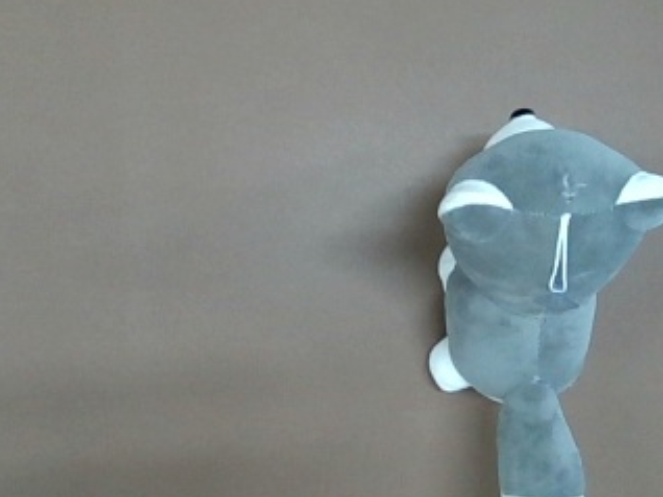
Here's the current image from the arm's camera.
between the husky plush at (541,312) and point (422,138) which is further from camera point (422,138)
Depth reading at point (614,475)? 612 millimetres
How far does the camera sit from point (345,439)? 607 millimetres
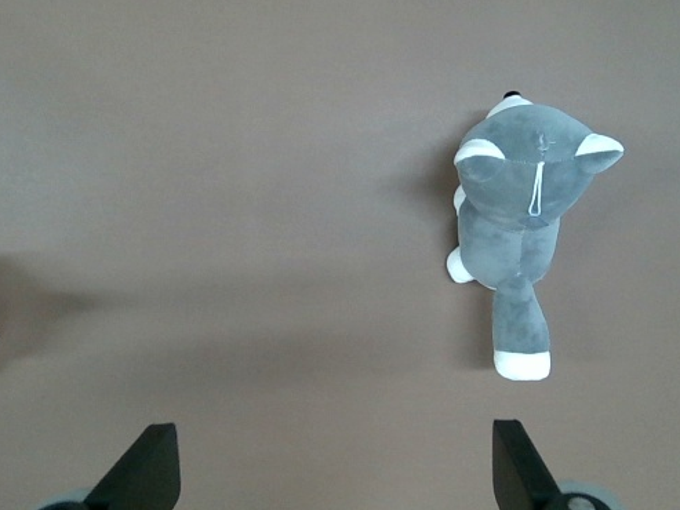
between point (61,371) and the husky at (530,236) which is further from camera point (61,371)
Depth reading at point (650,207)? 580 millimetres
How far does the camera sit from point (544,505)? 111 millimetres
